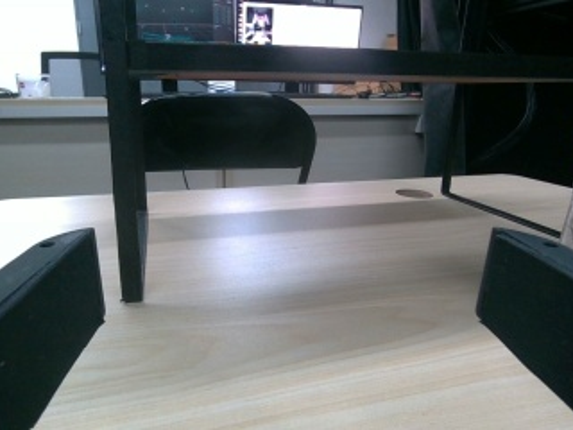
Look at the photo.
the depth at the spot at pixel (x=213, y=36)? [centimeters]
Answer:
174.3 centimeters.
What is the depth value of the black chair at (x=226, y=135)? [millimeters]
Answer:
781 millimeters.
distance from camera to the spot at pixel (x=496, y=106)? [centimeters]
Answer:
148.2 centimeters.
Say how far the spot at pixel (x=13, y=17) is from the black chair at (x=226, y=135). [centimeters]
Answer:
328.2 centimeters.
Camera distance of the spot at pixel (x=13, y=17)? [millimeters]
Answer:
2903 millimeters.
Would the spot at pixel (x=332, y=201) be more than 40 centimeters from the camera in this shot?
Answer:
Yes.
